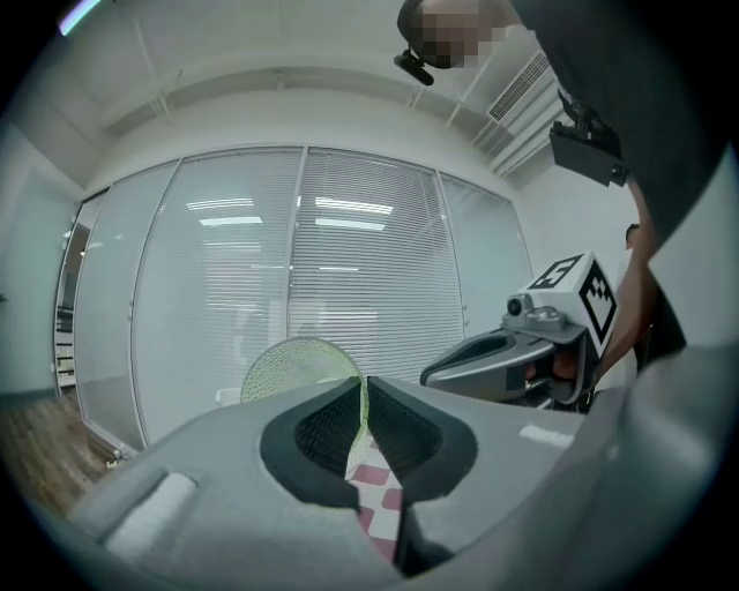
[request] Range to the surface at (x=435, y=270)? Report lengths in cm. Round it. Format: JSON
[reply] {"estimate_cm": 110}
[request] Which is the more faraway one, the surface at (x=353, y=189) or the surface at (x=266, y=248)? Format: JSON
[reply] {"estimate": "surface at (x=353, y=189)"}
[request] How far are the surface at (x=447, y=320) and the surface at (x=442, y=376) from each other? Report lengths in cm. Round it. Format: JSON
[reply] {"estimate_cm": 105}
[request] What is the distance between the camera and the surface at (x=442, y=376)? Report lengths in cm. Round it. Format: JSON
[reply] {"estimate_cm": 11}
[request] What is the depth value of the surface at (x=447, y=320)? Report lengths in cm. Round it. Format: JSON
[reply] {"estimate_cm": 105}
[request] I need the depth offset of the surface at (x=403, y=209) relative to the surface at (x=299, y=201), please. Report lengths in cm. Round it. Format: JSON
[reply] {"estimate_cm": 18}
